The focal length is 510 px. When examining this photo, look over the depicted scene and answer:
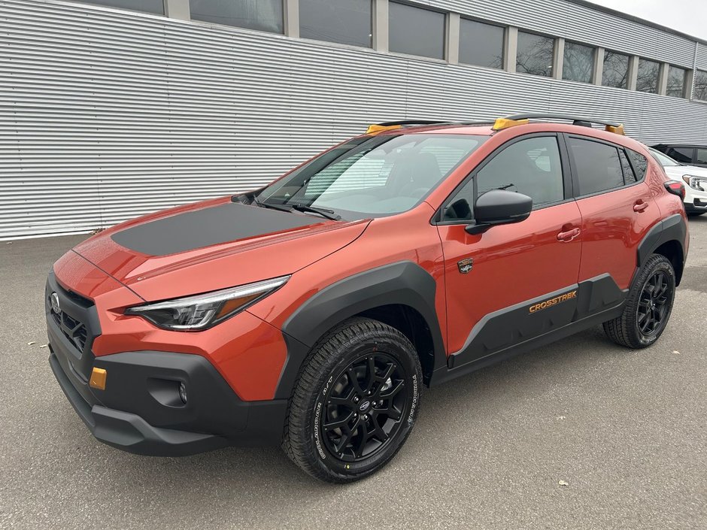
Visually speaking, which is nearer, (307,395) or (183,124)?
(307,395)

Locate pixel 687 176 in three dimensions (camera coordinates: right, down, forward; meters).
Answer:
(7.10, -1.88, 10.83)

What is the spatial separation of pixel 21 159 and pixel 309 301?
854 cm

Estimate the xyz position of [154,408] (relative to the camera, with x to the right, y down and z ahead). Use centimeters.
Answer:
(-75, 54, 192)

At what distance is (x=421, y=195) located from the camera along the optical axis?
2.68m

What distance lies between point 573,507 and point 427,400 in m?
1.10

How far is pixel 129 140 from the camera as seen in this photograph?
9.38 m

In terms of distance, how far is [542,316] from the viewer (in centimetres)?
307

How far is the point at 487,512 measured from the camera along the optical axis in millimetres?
2176

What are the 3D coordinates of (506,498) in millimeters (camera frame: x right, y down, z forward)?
(677, 1035, 2258)

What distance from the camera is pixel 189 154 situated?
33.0 feet

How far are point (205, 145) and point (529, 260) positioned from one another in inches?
339

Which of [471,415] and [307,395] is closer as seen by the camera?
[307,395]

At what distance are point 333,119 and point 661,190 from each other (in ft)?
29.1

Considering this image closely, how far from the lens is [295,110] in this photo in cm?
1120

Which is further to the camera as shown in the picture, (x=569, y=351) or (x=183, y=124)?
(x=183, y=124)

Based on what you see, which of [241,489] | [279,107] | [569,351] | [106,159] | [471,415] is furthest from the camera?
[279,107]

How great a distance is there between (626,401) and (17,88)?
9498mm

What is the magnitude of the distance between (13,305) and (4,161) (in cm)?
461

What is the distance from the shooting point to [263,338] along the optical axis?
198 cm

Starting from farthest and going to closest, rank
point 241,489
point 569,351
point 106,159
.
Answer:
1. point 106,159
2. point 569,351
3. point 241,489

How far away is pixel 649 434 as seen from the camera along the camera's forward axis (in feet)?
9.12

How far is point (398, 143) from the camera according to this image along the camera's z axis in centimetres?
328
